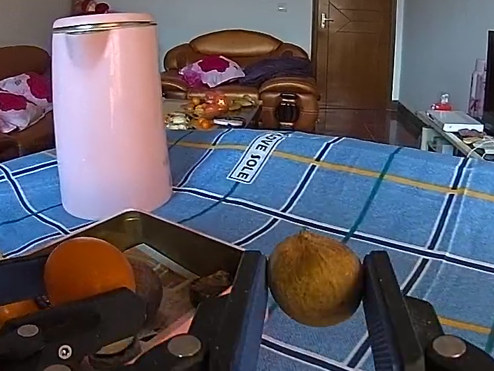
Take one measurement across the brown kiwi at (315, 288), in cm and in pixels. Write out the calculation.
True size: about 2.6 cm
Edges: (315, 232), (315, 327)
Size in pixels = 327 - 232 = 95 px
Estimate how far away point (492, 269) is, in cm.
33.8
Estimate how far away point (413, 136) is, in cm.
374.6
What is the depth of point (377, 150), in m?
0.475
